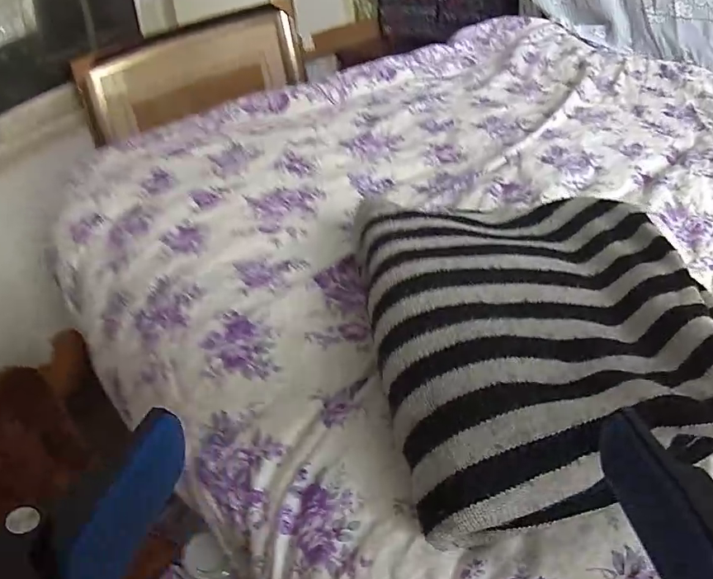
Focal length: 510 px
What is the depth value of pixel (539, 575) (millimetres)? 182 mm
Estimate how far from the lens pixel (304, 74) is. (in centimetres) 147 cm
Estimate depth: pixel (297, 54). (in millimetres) 1426 mm
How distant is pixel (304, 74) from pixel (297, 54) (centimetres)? 7 cm
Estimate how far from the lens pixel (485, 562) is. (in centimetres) 19 cm
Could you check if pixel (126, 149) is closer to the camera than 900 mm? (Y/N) Y
